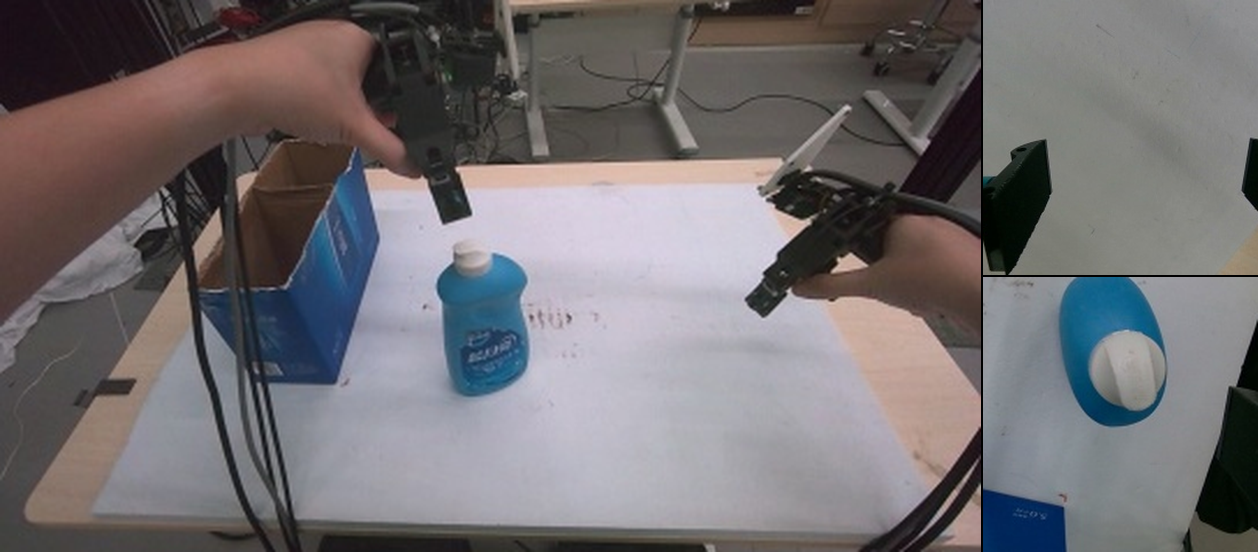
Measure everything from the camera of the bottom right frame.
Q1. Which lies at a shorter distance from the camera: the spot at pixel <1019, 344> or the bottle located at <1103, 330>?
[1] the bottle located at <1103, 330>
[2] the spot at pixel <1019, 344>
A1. [1] the bottle located at <1103, 330>

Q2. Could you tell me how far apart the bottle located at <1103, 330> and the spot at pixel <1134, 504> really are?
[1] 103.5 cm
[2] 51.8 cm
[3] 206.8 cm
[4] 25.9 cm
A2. [4] 25.9 cm

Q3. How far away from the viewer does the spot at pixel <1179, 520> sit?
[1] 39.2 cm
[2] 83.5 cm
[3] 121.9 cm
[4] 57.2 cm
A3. [1] 39.2 cm

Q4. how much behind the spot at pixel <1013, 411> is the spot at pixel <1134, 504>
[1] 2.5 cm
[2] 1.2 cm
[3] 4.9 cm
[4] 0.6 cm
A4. [3] 4.9 cm

